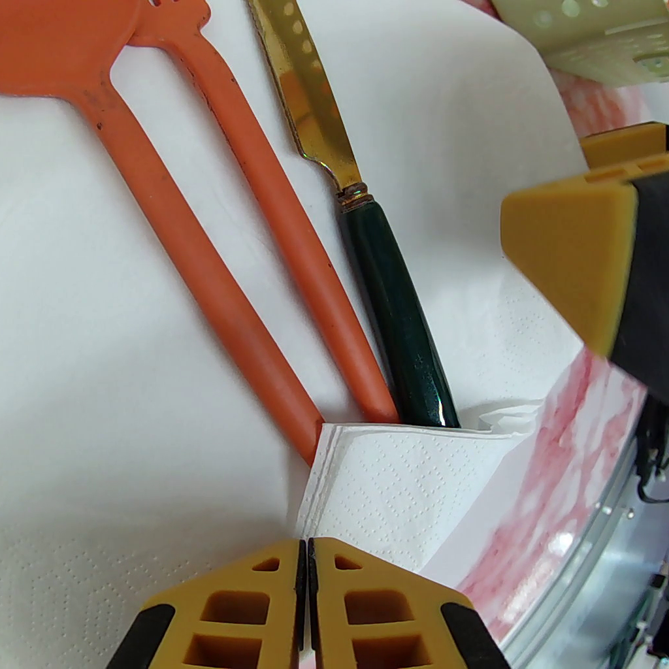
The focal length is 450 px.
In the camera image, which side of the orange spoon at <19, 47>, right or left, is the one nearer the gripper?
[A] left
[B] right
B

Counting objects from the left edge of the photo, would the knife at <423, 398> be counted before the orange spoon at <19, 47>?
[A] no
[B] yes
A

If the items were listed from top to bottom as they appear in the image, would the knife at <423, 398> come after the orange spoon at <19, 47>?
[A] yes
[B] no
A

